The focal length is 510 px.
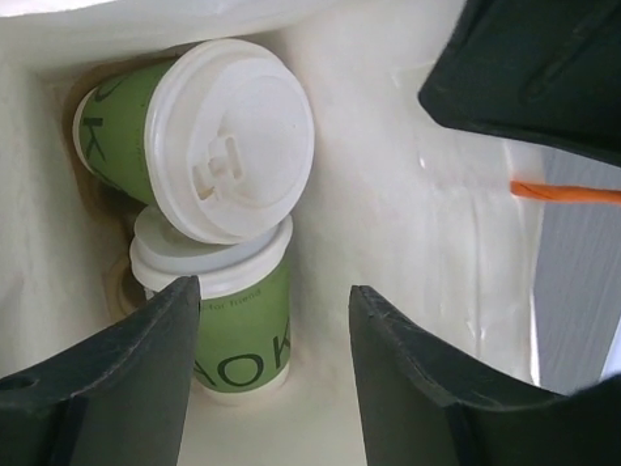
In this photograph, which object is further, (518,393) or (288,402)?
(288,402)

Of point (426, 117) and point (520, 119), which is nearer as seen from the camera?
point (520, 119)

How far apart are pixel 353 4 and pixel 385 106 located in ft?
0.119

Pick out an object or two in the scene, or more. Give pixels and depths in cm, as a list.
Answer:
- top cup [228,142]: 21.1 cm

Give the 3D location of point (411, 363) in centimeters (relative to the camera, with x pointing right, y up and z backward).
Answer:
(1.7, -2.2, -8.7)

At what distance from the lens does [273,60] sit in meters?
0.213

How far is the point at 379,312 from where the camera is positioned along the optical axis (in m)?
0.115

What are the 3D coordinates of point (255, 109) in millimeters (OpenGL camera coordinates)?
(-23, 52, -214)

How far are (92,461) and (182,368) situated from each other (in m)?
0.058

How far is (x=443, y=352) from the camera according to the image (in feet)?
0.304

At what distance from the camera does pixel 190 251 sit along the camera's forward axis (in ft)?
0.804

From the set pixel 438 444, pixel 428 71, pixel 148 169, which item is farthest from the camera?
pixel 148 169

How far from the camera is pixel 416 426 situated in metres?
0.077

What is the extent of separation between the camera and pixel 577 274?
22.38 inches

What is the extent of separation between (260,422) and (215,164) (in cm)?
16.1

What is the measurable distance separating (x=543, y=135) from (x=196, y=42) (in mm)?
139

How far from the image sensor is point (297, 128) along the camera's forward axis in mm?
227

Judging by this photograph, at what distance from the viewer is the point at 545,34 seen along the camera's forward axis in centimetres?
10.7
